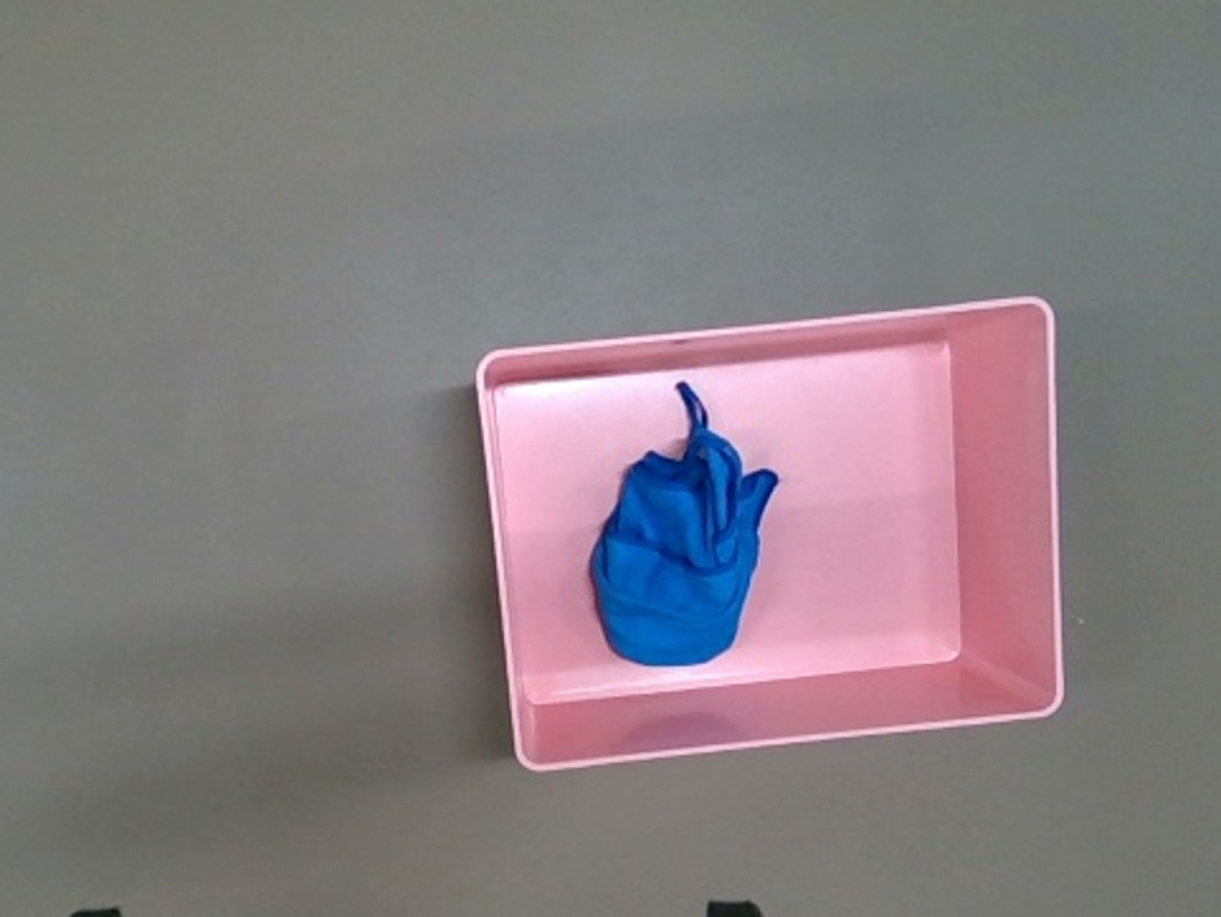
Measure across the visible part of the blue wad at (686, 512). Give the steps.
Physical size ≈ 16.0 cm
Edge pixels: (645, 665), (710, 426)
Size in pixels = sqrt((710 - 645)^2 + (665 - 426)^2) = 248 px
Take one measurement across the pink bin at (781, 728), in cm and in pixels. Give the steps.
Physical size ≈ 33.3 cm
Edge pixels: (497, 563), (1056, 504)
Size in pixels = sqrt((1056 - 497)^2 + (563 - 504)^2) = 562 px
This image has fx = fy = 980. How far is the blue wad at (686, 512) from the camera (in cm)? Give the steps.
Distance = focal length * physical size / size in pixels = 980 * 16.0 / 248 = 63.2 cm
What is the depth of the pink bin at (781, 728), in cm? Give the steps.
Distance = focal length * physical size / size in pixels = 980 * 33.3 / 562 = 58.1 cm
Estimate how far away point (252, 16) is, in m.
0.600
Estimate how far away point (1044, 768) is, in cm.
67.1
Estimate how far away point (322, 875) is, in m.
0.679
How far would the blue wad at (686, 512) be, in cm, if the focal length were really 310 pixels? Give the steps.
Distance = focal length * physical size / size in pixels = 310 * 16.0 / 248 = 20.0 cm
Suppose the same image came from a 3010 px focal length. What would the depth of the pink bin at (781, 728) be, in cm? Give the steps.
Distance = focal length * physical size / size in pixels = 3010 * 33.3 / 562 = 178.4 cm
